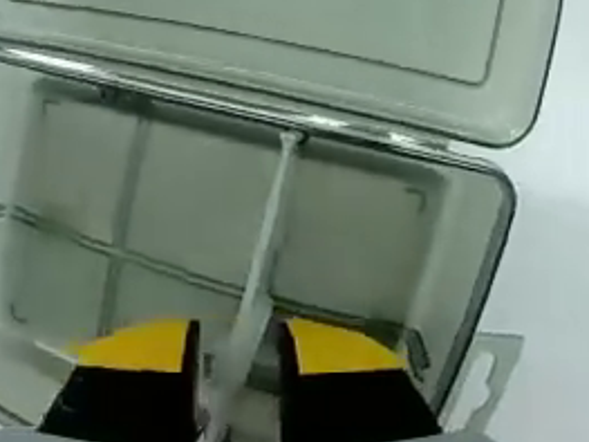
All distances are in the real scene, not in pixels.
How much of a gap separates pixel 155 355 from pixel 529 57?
105 millimetres

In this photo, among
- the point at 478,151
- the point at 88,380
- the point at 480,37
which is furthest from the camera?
the point at 478,151

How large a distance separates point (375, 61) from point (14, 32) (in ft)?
0.34

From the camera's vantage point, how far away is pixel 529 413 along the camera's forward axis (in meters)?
0.16

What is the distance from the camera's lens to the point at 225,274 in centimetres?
15.8

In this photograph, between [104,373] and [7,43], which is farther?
[7,43]

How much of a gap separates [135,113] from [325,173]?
0.07 metres

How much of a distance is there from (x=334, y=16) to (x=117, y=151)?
0.09 meters

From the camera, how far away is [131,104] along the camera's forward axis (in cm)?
15.0

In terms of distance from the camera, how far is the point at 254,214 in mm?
153

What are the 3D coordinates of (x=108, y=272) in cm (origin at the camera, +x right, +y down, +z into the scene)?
(-6.6, 2.1, 16.2)

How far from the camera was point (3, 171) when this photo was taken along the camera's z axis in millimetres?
153

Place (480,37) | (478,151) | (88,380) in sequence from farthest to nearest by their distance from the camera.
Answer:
(478,151)
(480,37)
(88,380)

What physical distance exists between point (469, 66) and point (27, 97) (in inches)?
5.92

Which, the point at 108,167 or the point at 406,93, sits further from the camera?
the point at 108,167

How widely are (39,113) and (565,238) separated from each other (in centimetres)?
19.6

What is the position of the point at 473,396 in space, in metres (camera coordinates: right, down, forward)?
(0.048, 0.048, 0.113)

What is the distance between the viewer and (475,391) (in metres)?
0.11

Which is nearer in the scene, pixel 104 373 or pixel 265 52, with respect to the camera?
pixel 104 373

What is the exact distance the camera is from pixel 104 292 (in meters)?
0.16

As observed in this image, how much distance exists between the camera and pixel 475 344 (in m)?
0.11

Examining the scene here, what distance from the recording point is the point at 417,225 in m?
0.15

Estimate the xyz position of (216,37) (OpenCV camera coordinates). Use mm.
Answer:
(-19, -46, 111)
